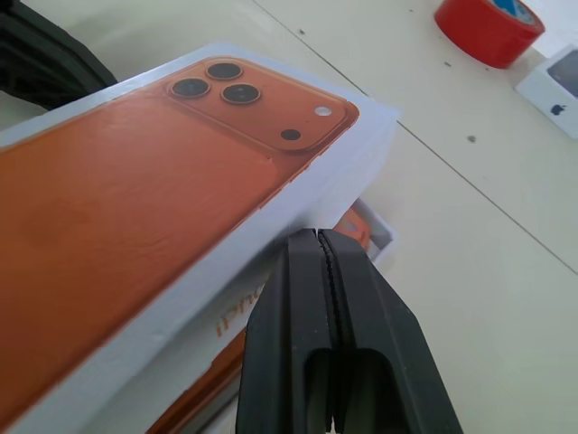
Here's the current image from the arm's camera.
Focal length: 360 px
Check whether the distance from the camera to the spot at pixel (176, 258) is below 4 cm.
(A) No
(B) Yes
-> A
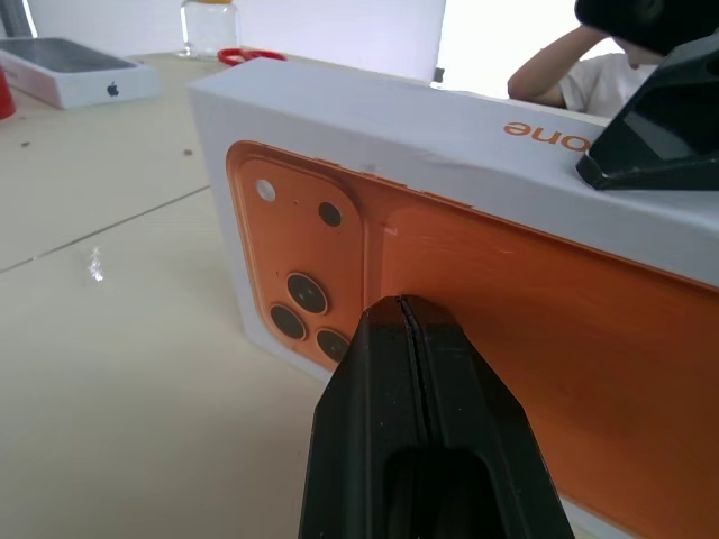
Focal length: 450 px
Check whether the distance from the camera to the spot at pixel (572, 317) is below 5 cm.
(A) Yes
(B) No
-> B
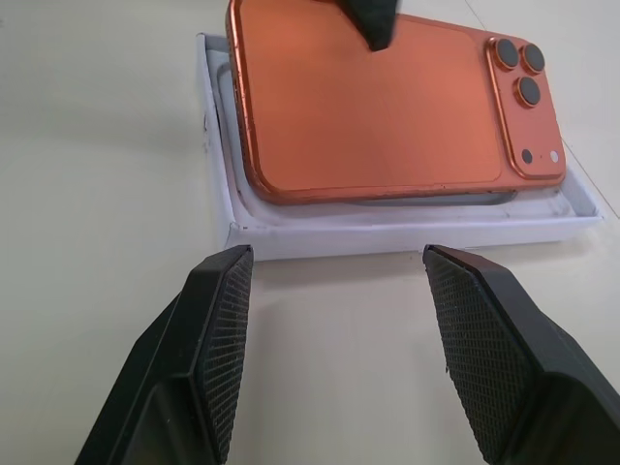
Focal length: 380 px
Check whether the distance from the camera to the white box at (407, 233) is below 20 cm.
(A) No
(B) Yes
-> B
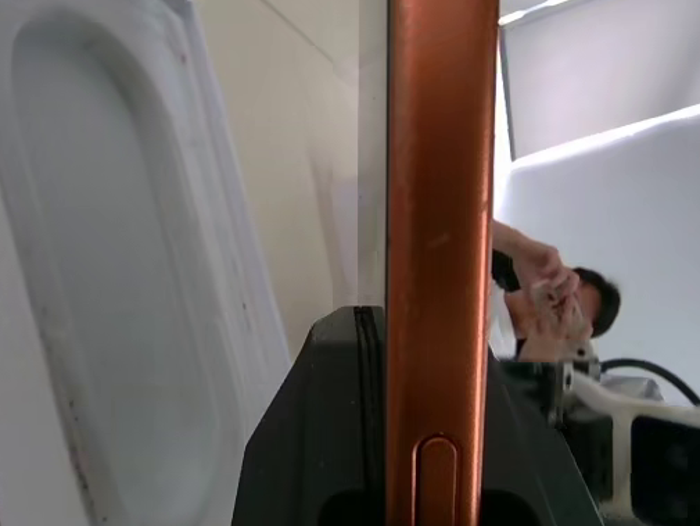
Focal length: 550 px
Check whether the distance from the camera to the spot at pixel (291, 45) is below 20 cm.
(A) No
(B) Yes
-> A
